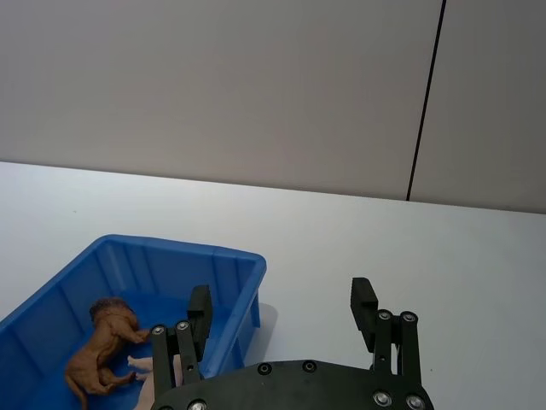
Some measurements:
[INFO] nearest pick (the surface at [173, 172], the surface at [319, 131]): The surface at [319, 131]
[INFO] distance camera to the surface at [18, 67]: 23.0 inches
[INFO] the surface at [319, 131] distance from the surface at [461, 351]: 13.1 inches
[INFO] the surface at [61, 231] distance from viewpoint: 19.0 inches
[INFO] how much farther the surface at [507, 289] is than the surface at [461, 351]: 2.3 inches
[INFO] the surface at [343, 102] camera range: 18.6 inches
